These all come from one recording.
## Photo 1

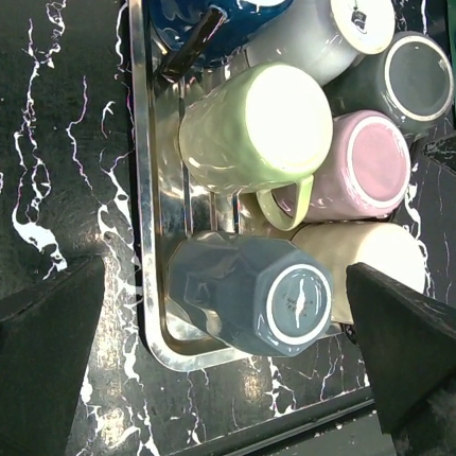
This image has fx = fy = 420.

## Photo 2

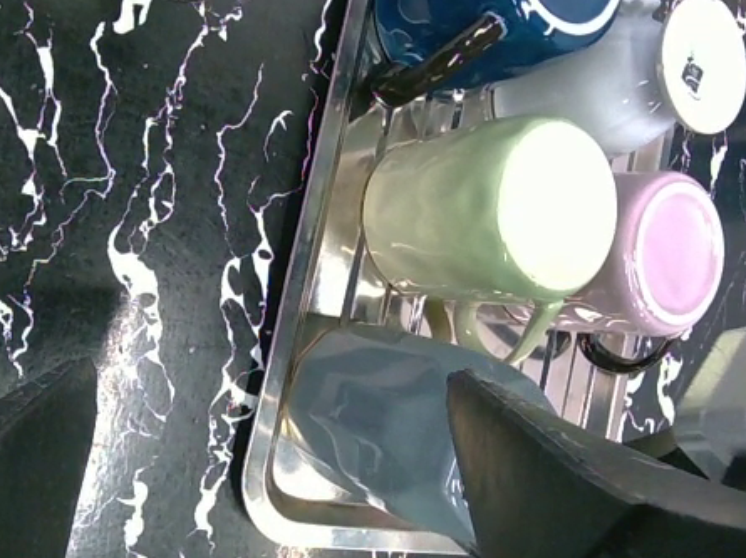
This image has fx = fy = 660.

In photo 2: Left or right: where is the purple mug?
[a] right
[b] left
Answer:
a
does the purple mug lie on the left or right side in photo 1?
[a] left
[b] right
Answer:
b
